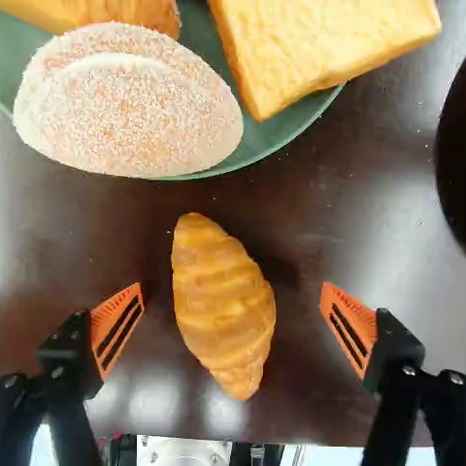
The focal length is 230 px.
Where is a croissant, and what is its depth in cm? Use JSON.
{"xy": [222, 306], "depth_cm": 14.1}
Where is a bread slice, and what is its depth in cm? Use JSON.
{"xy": [319, 44], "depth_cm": 11.7}
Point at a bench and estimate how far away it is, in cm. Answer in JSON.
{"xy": [39, 234], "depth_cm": 16.3}
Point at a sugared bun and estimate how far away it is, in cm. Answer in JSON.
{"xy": [130, 102], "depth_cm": 9.3}
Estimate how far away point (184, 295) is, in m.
0.145
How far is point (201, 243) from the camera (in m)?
0.145
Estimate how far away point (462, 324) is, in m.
0.212
